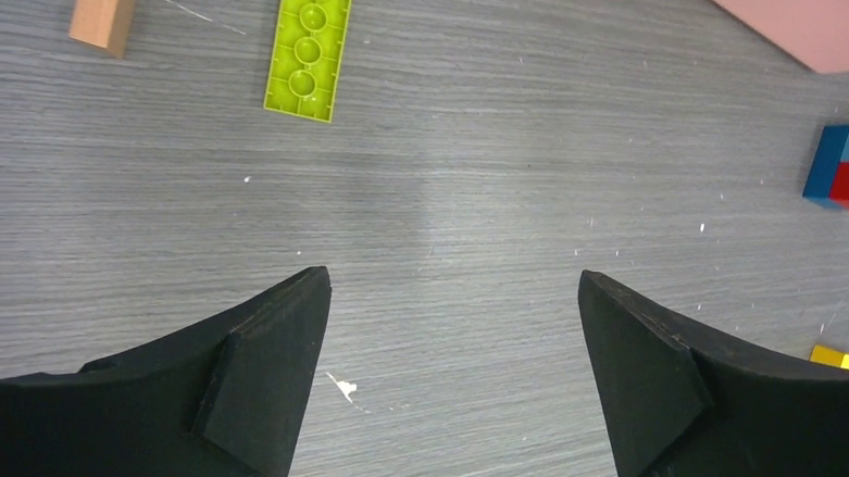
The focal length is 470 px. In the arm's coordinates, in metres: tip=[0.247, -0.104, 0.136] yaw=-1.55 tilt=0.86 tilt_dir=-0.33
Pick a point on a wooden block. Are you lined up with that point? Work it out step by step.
Wooden block: at (104, 2)
Going straight down, the gripper lands at: (372, 237)
Offset right in the image ≈ -0.113 m
Offset up in the image ≈ 0.101 m
Image right, in the arm's axes = (cos(yaw), sin(yaw)) = (cos(-1.55), sin(-1.55)) = (0.021, -1.000)
Image up, in the arm's axes = (-sin(yaw), cos(yaw)) = (1.000, 0.021)
Move = offset right × image right + offset up × image up = -0.113 × (0.021, -1.000) + 0.101 × (1.000, 0.021) = (0.099, 0.115) m
New position = tip + move = (0.247, -0.104) + (0.099, 0.115) = (0.346, 0.011) m
Distance to move = √(0.099² + 0.115²) = 0.152 m
Lined up (within 0.02 m)? 0.152 ≥ 0.02, so no
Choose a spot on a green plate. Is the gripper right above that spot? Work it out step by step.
Green plate: at (312, 35)
Going straight down, the gripper lands at: (372, 237)
Offset right in the image ≈ -0.032 m
Offset up in the image ≈ 0.103 m
Image right, in the arm's axes = (cos(yaw), sin(yaw)) = (cos(-1.55), sin(-1.55)) = (0.021, -1.000)
Image up, in the arm's axes = (-sin(yaw), cos(yaw)) = (1.000, 0.021)
Move = offset right × image right + offset up × image up = -0.032 × (0.021, -1.000) + 0.103 × (1.000, 0.021) = (0.102, 0.034) m
New position = tip + move = (0.247, -0.104) + (0.102, 0.034) = (0.349, -0.070) m
Distance to move = √(0.102² + 0.034²) = 0.108 m
Lined up (within 0.02 m)? 0.108 ≥ 0.02, so no
